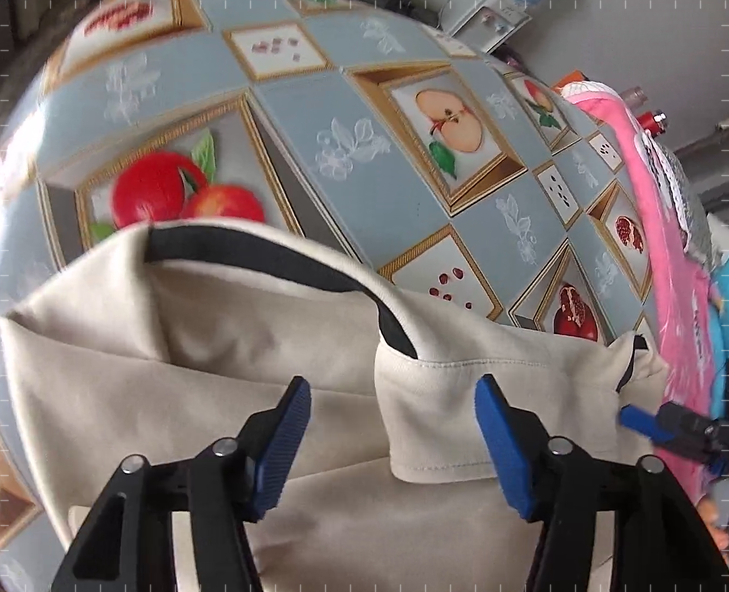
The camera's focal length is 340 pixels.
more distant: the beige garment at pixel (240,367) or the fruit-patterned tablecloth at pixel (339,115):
the fruit-patterned tablecloth
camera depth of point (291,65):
187mm
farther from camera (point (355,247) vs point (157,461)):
point (355,247)
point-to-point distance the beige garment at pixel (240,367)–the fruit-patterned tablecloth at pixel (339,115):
161mm
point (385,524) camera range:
128mm
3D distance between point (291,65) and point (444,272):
175mm
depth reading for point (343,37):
216mm
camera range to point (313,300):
149mm
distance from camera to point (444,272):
197mm
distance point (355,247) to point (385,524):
138mm
